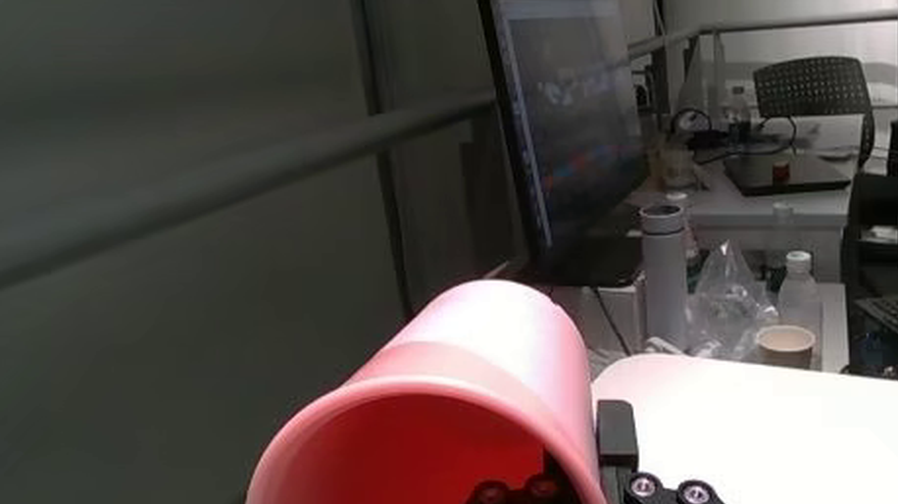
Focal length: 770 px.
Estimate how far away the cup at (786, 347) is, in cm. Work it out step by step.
Physical size ≈ 6.5 cm
Edges: (759, 347), (812, 347)
Size in the image = 812 - 759 = 53 px
Depth = focal length × physical size / size in the image = 770 × 6.5 / 53 = 94.4 cm
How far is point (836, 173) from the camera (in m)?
1.643
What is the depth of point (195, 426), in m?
0.972
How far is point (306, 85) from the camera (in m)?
1.203
